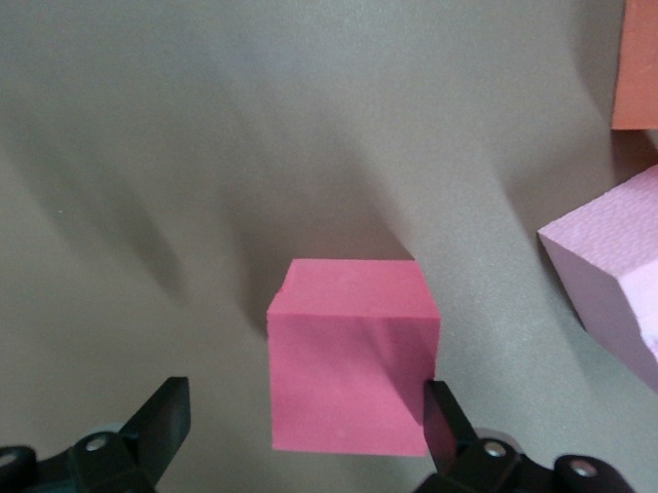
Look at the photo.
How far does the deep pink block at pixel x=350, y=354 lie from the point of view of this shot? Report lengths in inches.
5.5 inches

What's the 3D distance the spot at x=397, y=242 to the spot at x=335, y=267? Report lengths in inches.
1.3 inches

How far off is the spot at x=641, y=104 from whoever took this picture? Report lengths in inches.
6.0 inches

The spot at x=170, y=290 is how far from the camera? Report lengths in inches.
7.9 inches

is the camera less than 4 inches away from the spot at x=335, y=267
No

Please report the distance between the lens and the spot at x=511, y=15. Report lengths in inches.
6.2 inches

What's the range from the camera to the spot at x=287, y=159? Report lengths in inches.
7.0 inches

